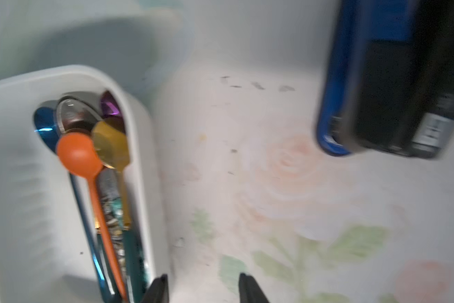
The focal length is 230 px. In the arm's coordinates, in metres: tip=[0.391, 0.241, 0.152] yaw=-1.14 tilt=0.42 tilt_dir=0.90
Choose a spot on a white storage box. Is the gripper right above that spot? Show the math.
White storage box: pixel (6, 139)
Going straight down, the gripper lands at: (225, 193)
Offset right in the picture ≈ -0.215 m
Offset up in the picture ≈ 0.048 m
Picture right, in the arm's axes = (cos(yaw), sin(yaw)) = (cos(-1.14), sin(-1.14)) = (0.418, -0.909)
Picture up, in the arm's axes = (-sin(yaw), cos(yaw)) = (0.909, 0.418)
Move = offset right · picture right + offset up · picture up = -0.215 · (0.418, -0.909) + 0.048 · (0.909, 0.418) = (-0.046, 0.215) m
Goal = tip + move = (0.391, 0.241) + (-0.046, 0.215) = (0.345, 0.456) m
Length of the move = √((-0.046)² + 0.215²) = 0.220 m
Lined up (within 0.02 m)? 0.220 ≥ 0.02, so no
